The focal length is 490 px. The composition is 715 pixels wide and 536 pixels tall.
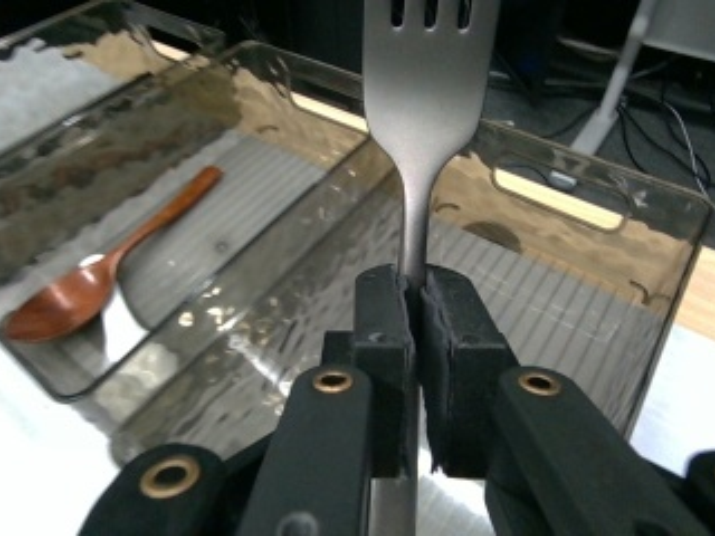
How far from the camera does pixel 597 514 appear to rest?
4.7 centimetres

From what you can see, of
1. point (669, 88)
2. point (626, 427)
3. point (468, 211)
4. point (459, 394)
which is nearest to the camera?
point (459, 394)

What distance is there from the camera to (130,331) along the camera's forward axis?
292mm

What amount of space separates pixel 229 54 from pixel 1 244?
0.675ft

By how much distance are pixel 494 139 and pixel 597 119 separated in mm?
1358

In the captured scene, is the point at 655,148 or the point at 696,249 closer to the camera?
the point at 696,249

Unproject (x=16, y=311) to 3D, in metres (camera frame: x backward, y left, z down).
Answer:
(-0.284, 0.200, 0.026)

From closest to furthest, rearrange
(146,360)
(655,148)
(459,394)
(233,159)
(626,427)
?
(459,394), (626,427), (146,360), (233,159), (655,148)

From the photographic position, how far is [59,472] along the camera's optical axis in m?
0.245

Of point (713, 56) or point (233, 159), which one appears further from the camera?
point (713, 56)

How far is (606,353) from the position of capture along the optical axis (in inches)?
10.67

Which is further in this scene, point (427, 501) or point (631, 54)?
point (631, 54)

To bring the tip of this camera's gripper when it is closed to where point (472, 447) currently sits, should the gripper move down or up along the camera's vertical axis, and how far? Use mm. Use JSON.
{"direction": "down", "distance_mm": 22}

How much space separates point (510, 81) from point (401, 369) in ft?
5.718

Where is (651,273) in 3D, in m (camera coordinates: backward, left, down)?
(-0.285, -0.174, 0.003)

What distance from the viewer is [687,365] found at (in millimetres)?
260

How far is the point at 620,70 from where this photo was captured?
4.460 ft

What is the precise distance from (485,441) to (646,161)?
154.9 centimetres

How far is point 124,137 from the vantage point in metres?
0.342

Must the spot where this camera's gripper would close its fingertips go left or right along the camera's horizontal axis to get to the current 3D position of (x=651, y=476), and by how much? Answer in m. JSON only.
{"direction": "right", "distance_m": 0.023}

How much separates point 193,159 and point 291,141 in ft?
0.266

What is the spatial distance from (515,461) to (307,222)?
218 millimetres

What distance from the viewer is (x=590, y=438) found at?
58 mm

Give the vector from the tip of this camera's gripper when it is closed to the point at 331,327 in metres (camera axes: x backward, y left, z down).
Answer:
(-0.178, 0.025, 0.029)

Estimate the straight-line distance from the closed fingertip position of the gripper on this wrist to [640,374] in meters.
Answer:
0.136

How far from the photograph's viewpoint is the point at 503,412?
67mm

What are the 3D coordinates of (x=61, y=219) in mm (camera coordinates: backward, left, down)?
(-332, 203, -33)
